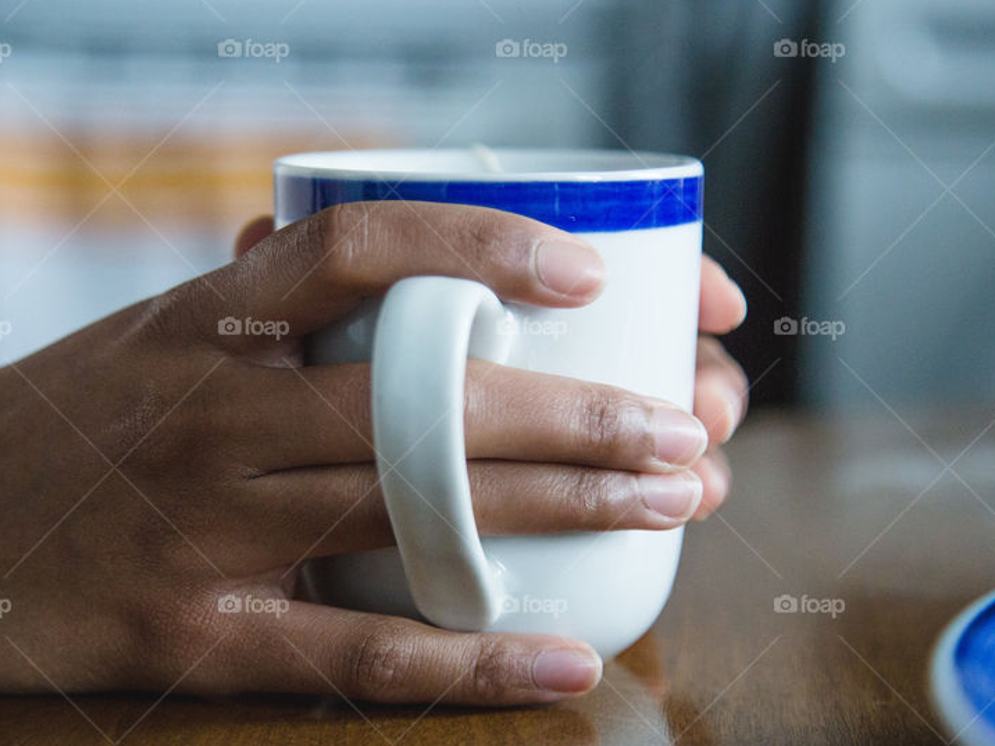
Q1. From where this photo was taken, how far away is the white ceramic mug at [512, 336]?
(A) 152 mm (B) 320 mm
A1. B

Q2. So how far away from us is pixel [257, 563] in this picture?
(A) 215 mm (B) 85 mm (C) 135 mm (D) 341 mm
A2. D

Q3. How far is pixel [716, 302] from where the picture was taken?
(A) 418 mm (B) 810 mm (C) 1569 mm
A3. A

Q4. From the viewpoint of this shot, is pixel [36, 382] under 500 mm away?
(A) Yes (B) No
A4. A

